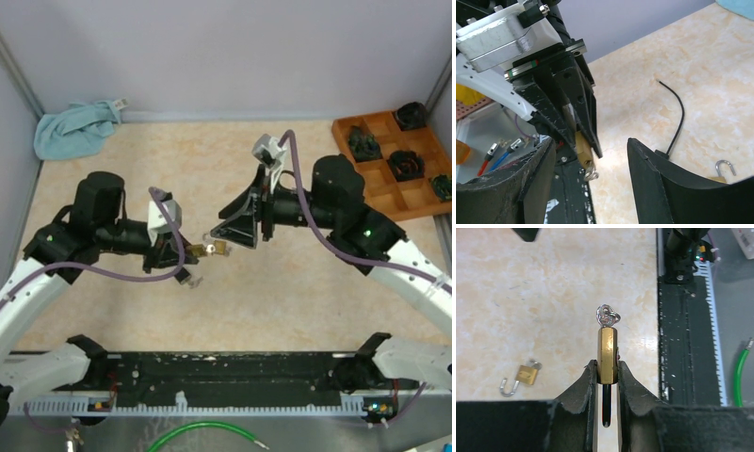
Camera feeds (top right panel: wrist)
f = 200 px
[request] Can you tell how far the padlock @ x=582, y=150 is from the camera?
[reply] Its depth is about 8.2 in.
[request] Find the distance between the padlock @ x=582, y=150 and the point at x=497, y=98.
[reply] approx 13.3 in
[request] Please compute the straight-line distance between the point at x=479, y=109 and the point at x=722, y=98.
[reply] My estimate is 34.9 in.
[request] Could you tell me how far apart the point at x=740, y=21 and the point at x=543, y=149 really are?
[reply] Straight line: 28.2 in.
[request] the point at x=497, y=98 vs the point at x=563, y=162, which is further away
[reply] I think the point at x=563, y=162.
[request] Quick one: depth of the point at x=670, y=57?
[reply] The camera is 24.6 in from the point at x=670, y=57.
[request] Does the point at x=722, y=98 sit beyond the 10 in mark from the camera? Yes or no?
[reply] yes
